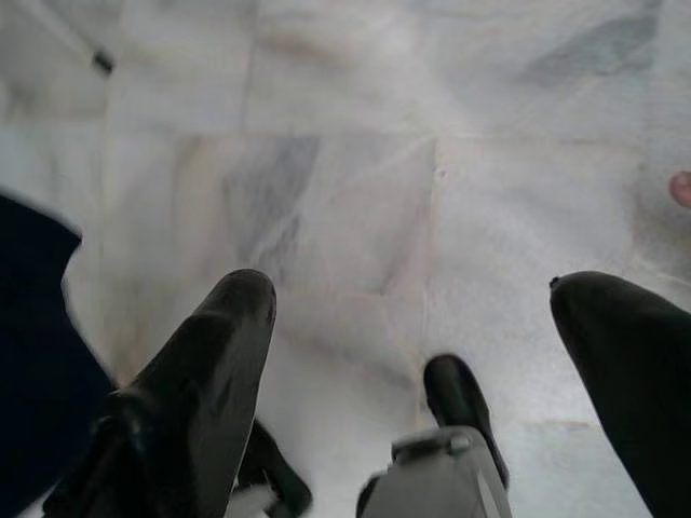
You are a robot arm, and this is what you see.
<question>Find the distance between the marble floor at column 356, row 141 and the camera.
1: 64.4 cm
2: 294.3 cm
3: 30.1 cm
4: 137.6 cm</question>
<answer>1</answer>
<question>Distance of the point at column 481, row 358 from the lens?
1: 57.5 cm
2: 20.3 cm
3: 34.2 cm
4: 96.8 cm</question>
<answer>1</answer>
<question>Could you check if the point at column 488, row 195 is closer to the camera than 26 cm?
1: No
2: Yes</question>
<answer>1</answer>
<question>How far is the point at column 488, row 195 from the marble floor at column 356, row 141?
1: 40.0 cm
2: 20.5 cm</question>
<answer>2</answer>
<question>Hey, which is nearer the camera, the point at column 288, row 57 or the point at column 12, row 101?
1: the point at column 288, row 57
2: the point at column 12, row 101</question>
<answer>1</answer>
